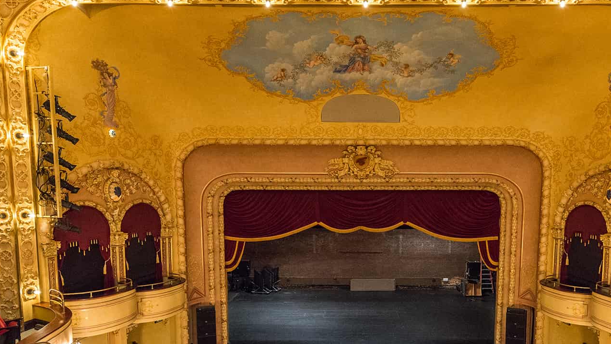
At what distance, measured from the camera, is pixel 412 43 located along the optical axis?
34.8 ft

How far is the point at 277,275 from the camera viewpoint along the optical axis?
779 inches

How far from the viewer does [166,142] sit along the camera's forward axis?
12571 mm

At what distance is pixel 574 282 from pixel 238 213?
909 centimetres

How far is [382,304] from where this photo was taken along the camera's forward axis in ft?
55.0

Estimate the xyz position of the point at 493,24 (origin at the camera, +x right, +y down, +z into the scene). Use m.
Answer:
(3.99, -3.07, 10.02)

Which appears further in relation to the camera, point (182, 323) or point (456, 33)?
point (182, 323)

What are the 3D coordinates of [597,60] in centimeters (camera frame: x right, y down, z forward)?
(652, -248, 1023)

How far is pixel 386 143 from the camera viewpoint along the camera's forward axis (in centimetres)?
1191

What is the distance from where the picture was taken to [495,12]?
32.1ft

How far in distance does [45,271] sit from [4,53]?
4.28 m

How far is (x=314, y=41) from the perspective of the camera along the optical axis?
10841 mm

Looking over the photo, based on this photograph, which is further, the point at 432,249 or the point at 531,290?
the point at 432,249

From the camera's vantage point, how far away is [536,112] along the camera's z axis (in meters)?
11.3

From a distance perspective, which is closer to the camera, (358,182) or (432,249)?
(358,182)

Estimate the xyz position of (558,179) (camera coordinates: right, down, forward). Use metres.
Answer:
(6.43, 0.19, 11.46)

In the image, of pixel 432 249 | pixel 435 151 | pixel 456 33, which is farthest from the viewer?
pixel 432 249

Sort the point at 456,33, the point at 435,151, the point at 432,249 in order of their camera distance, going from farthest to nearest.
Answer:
the point at 432,249, the point at 435,151, the point at 456,33

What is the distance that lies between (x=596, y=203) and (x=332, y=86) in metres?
7.12

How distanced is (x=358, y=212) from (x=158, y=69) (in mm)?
5964

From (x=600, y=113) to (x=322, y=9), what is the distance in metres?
6.83

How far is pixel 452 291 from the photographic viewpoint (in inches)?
722

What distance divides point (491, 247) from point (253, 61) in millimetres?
7856
